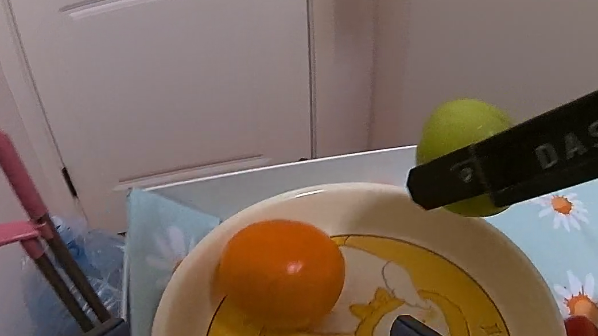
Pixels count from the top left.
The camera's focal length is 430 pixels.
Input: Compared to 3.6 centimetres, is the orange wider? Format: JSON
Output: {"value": true}
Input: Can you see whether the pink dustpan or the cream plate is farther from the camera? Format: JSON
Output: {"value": "pink dustpan"}
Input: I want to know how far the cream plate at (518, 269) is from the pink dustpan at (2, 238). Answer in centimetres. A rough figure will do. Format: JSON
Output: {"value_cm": 42}
